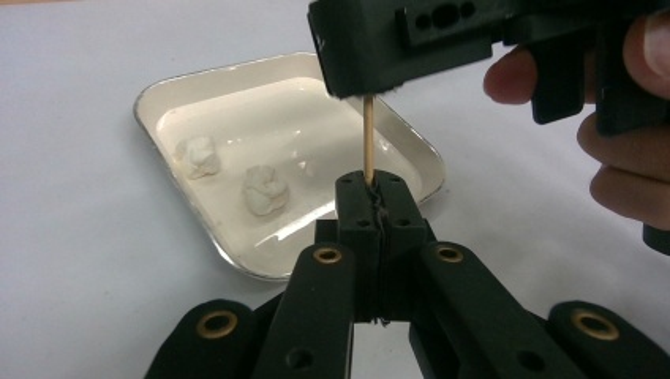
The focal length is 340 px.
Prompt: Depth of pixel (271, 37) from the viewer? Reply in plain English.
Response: Judging by eye, pixel (271, 37) is 30.2 centimeters from the camera.

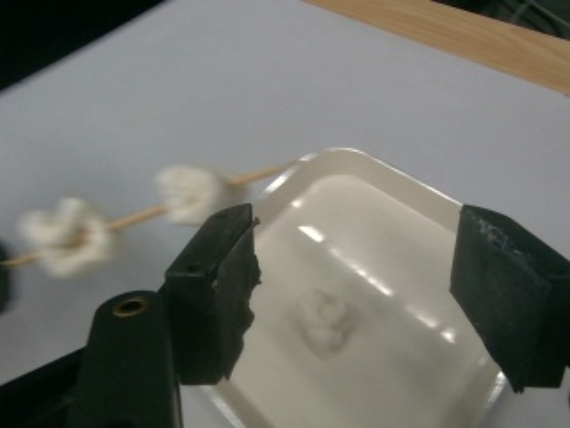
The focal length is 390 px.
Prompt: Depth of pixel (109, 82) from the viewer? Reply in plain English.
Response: Judging by eye, pixel (109, 82) is 36.6 centimeters from the camera.

